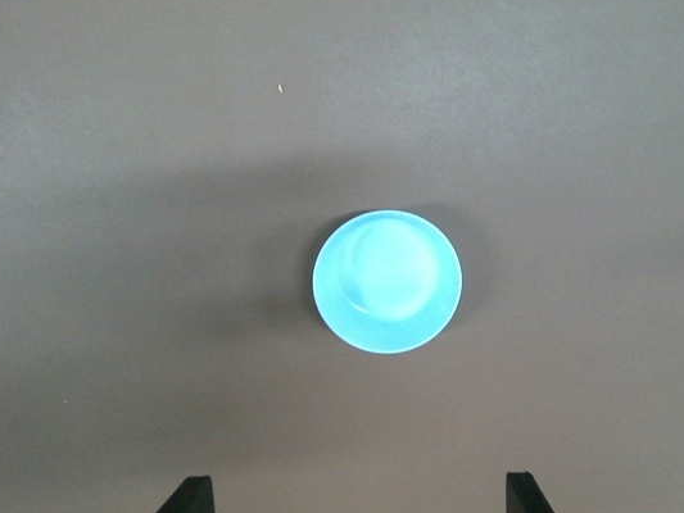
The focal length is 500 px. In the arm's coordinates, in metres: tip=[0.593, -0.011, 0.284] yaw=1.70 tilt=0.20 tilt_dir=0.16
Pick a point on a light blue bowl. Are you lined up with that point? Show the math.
Light blue bowl: at (388, 271)
Going straight down, the gripper lands at: (374, 271)
Gap right in the image: about 0.012 m
Gap up in the image: about -0.001 m
Image right, in the arm's axes = (cos(yaw), sin(yaw)) = (cos(1.70), sin(1.70)) = (-0.129, 0.992)
Image up, in the arm's axes = (-sin(yaw), cos(yaw)) = (-0.992, -0.129)
Move = gap right * image right + gap up * image up = 0.012 * (-0.129, 0.992) + (-0.001) * (-0.992, -0.129) = (-0.001, 0.012) m
Target = tip + move = (0.593, -0.011) + (-0.001, 0.012) = (0.592, 0.001) m
Length of the move = sqrt((-0.001)^2 + 0.012^2) = 0.012 m
Lined up (within 0.02 m)? 0.012 < 0.02, so yes
